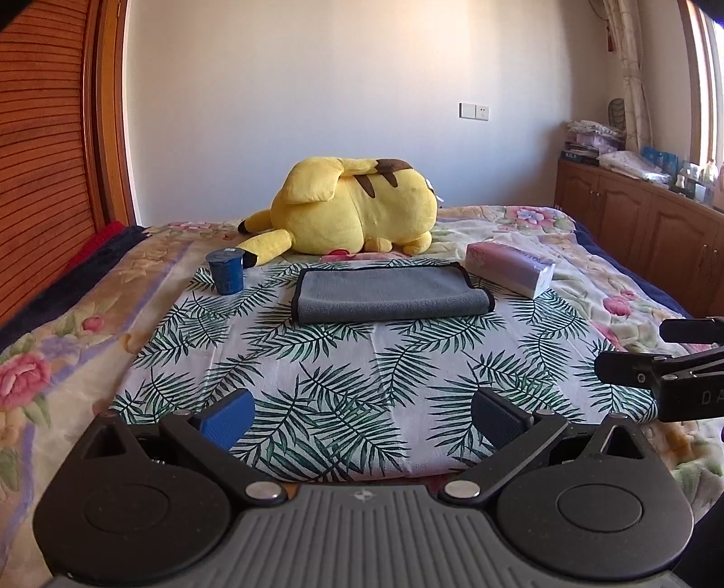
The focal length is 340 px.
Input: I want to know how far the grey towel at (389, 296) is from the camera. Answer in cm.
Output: About 49.6 cm
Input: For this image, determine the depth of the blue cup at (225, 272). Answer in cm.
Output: About 49.8 cm
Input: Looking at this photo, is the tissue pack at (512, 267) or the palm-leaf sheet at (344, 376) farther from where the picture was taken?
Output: The tissue pack
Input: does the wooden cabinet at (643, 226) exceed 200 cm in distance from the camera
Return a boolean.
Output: False
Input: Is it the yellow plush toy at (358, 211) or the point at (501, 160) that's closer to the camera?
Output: The yellow plush toy at (358, 211)
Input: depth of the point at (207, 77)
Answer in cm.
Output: About 123.6 cm
